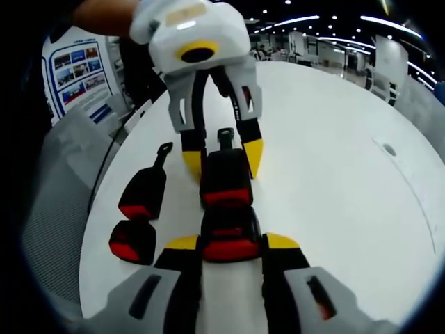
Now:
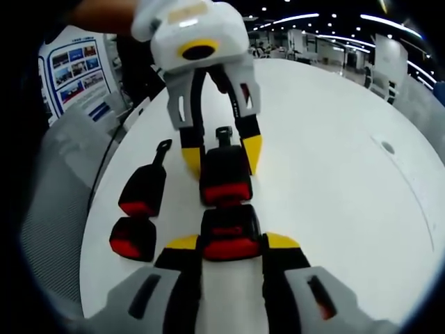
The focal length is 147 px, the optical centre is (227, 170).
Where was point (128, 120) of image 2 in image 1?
[129, 122]
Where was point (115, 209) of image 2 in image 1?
[115, 212]
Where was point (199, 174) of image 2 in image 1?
[200, 177]
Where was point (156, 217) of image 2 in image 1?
[155, 220]
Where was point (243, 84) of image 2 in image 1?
[244, 87]
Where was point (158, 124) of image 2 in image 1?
[160, 127]
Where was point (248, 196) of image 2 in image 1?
[248, 199]
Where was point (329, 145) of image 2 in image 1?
[332, 148]
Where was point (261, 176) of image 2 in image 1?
[262, 179]
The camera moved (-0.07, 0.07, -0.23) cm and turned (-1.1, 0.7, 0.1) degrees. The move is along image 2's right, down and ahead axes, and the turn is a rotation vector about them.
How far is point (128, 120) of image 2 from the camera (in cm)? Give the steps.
In image 1: (129, 122)
Lens distortion: too large to triangulate
Depth by eye: about 54.8 cm
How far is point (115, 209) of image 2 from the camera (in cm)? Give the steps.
In image 1: (115, 212)
Lens distortion: too large to triangulate
Depth by eye: about 16.8 cm
